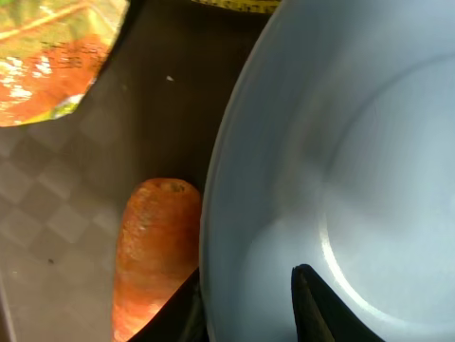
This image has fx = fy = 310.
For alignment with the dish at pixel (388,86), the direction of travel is right.
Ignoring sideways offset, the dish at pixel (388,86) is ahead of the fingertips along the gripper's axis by 0.04 m.
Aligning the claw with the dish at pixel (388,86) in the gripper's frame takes 0.05 m right and 0.05 m up.
